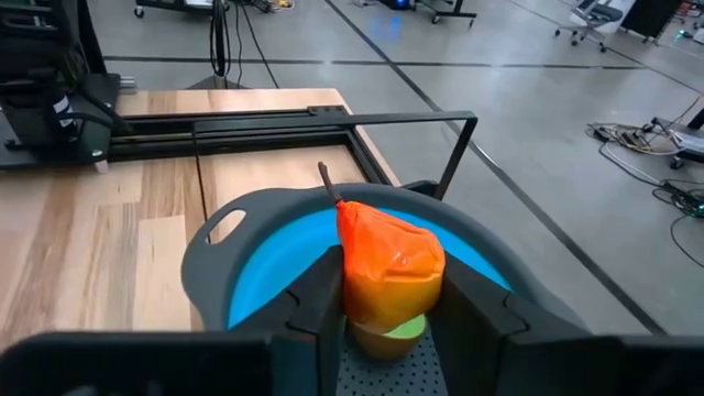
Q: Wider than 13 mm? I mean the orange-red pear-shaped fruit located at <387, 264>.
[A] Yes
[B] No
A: A
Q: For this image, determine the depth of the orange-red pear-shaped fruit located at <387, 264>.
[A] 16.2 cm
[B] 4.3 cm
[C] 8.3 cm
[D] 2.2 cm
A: C
